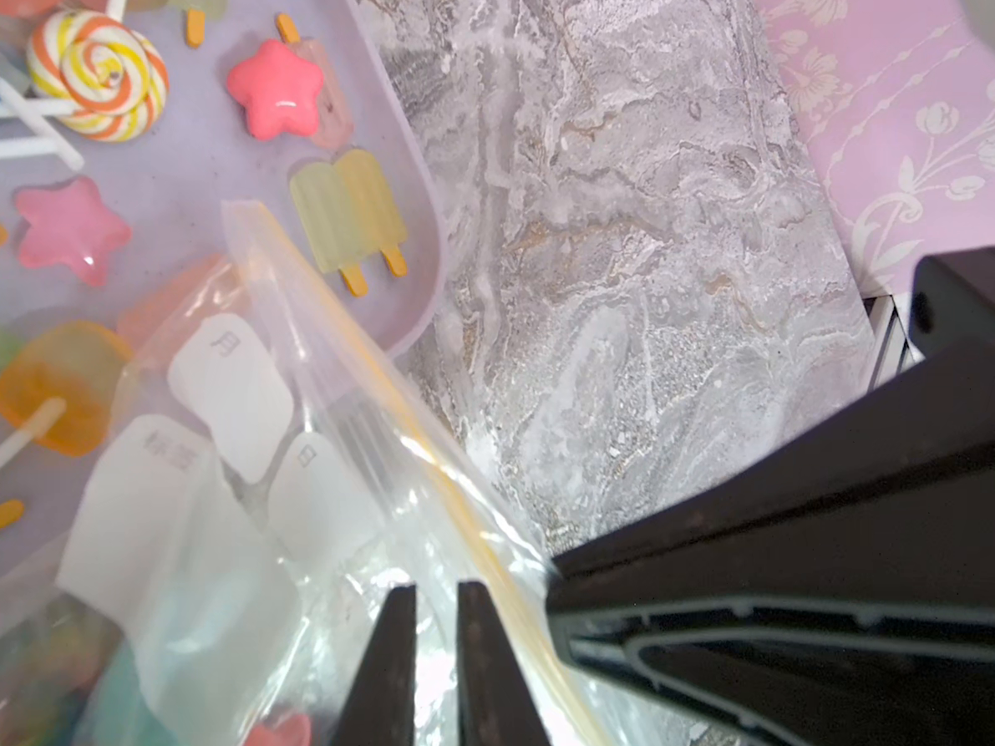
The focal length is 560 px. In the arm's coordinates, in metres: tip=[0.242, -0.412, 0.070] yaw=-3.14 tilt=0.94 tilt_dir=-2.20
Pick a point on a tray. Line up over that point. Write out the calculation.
Tray: pixel (164, 179)
Going straight down, the gripper lands at: (299, 557)
Error right in the picture: about -0.040 m
Error up in the picture: about 0.082 m
Picture right, in the arm's axes = (cos(yaw), sin(yaw)) = (cos(-3.14), sin(-3.14)) = (-1.000, -0.002)
Picture up, in the arm's axes = (-sin(yaw), cos(yaw)) = (0.002, -1.000)
Move = error right * picture right + error up * picture up = -0.040 * (-1.000, -0.002) + 0.082 * (0.002, -1.000) = (0.040, -0.082) m
Goal = tip + move = (0.242, -0.412) + (0.040, -0.082) = (0.282, -0.494) m
Length of the move = sqrt(0.040^2 + (-0.082)^2) = 0.091 m
Lined up before the move (within 0.02 m)? 0.091 >= 0.02, so no
